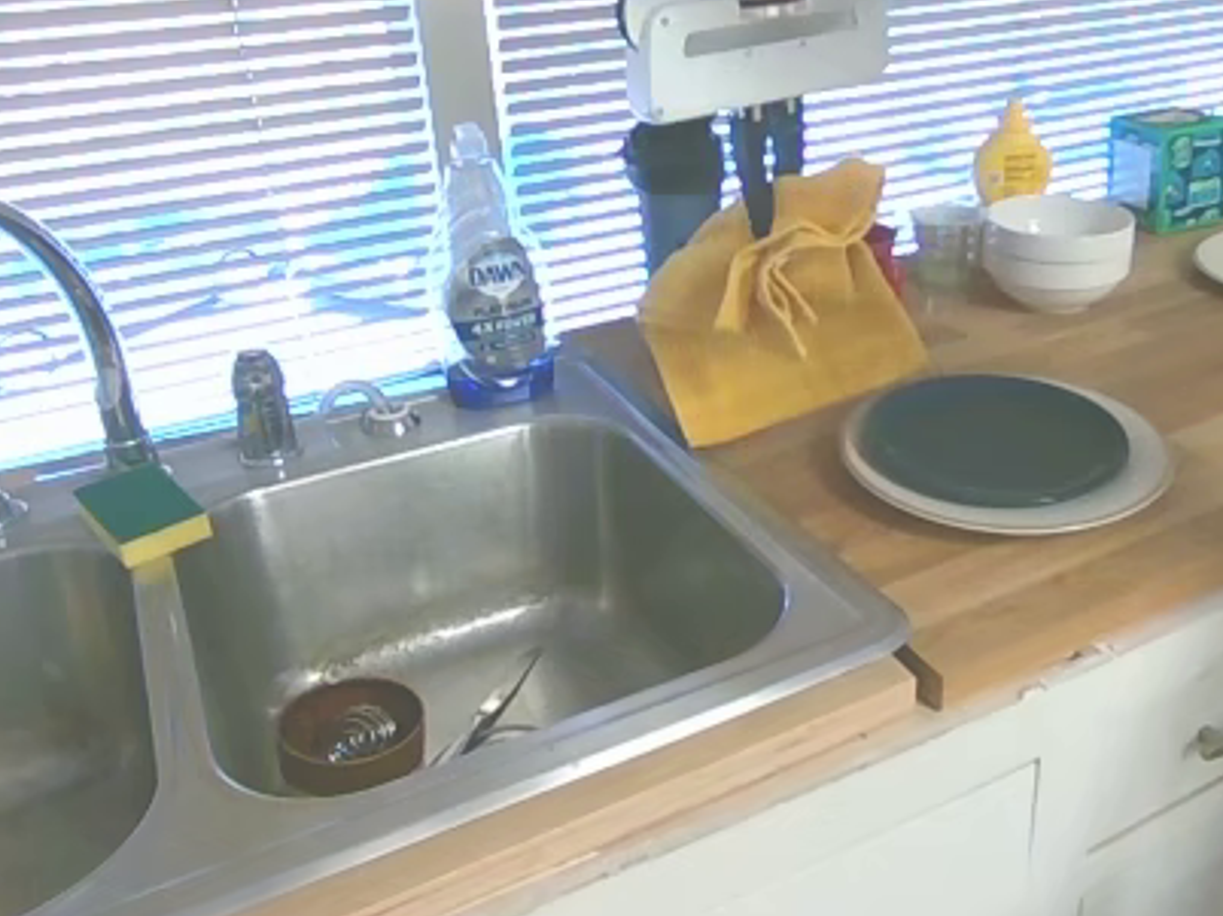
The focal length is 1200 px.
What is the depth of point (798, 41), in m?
0.828
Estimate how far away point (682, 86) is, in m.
0.790
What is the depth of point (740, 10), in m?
0.794
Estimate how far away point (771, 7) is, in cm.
79.4
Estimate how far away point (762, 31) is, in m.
0.813
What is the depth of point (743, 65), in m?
0.810
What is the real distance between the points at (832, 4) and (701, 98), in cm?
12.2
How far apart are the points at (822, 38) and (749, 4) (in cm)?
6.9
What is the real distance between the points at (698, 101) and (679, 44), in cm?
3.9
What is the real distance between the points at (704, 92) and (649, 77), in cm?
4.2
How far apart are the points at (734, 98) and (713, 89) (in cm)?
1.9
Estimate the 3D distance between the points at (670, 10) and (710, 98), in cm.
6.4
